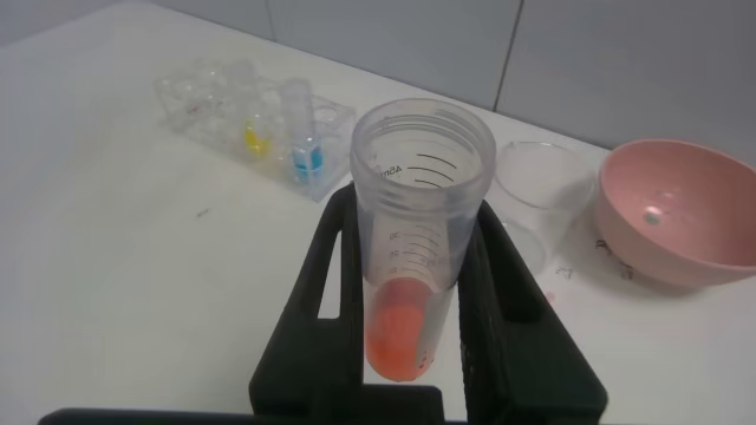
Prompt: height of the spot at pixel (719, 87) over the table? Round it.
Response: ~10 centimetres

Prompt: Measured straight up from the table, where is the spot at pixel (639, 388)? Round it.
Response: ~0 centimetres

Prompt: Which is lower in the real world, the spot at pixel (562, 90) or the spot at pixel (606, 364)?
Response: the spot at pixel (606, 364)

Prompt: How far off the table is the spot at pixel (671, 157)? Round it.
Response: ~6 centimetres

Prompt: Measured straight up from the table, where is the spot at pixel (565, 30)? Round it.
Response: ~12 centimetres

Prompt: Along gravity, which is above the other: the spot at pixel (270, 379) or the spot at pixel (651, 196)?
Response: the spot at pixel (270, 379)

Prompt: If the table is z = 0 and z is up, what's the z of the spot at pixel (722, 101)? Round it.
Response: ~9 centimetres

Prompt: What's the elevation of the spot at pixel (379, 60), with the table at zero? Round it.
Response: ~2 centimetres

